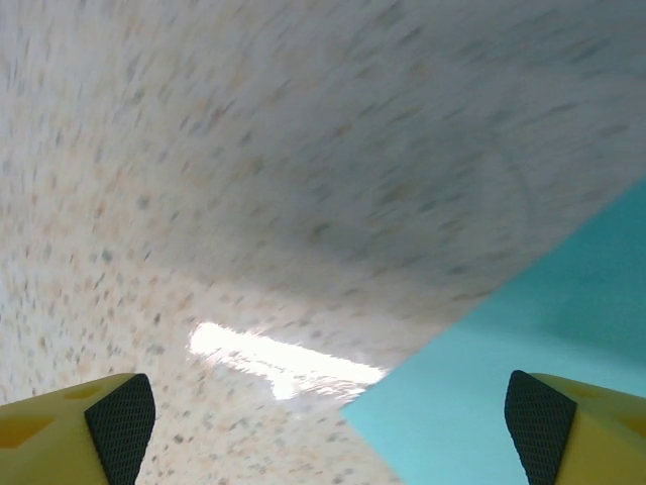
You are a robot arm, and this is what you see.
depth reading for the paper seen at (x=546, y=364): 114 mm.
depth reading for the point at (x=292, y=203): 123 mm.
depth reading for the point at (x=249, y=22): 116 mm.
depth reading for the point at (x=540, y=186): 106 mm.
